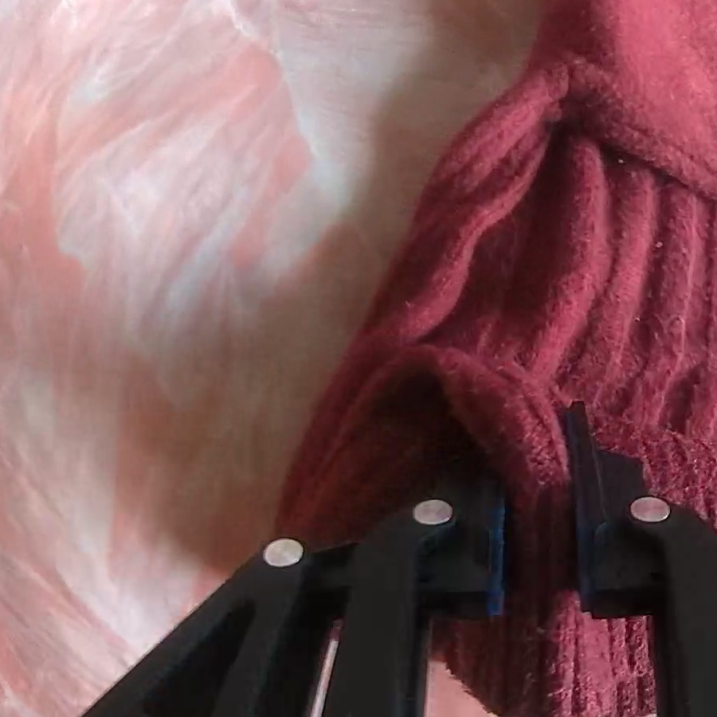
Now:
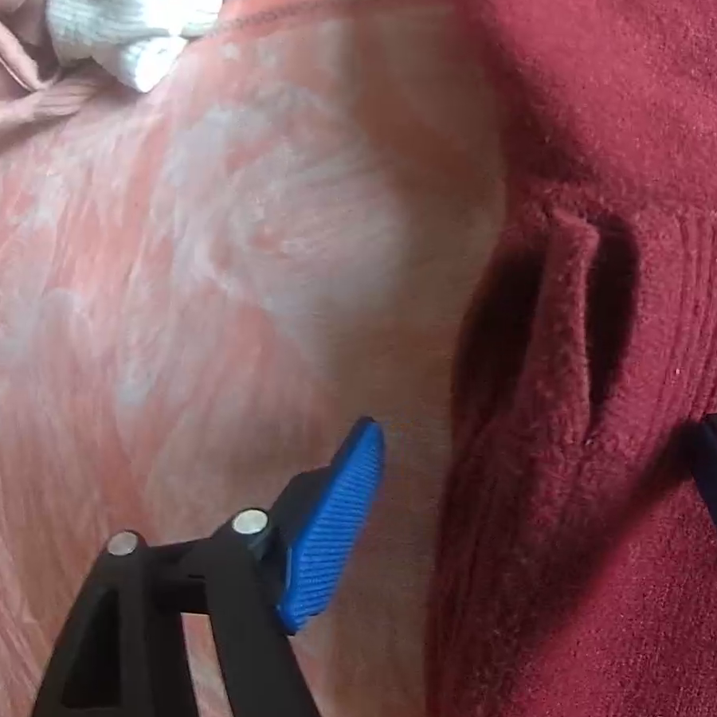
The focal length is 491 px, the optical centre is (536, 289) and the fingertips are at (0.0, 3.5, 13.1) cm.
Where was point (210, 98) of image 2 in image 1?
out of view
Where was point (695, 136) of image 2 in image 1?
[687, 89]
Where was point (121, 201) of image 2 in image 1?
out of view
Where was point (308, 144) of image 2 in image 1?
out of view
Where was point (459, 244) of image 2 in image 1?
[470, 79]
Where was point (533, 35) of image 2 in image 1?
out of view
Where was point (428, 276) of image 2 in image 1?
[435, 90]
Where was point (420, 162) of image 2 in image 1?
[460, 8]
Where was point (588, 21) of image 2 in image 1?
out of view
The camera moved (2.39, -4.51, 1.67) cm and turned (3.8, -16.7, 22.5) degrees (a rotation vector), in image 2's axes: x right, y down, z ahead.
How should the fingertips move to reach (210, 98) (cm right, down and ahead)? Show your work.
Same point in image 1: out of view, so can't triangulate
Estimated depth: about 20.0 cm
Right of the camera: about -17.0 cm
Down from the camera: about -10.0 cm
Offset = (right, down, depth) - fingertips = (-17.0, -10.0, 20.0) - (0.0, 3.5, 13.1) = (-17.0, -13.5, 6.9) cm
If I closed now, would that point be between the fingertips? no
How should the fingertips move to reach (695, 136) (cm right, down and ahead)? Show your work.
Same point in image 1: (687, 89)
Lens distortion: too large to triangulate
Estimated depth: about 13.9 cm
Right of the camera: about 4.8 cm
Down from the camera: about -4.7 cm
Offset = (right, down, depth) - fingertips = (4.8, -4.7, 13.9) - (0.0, 3.5, 13.1) = (4.8, -8.2, 0.8) cm
If I closed now, would that point be between the fingertips? no
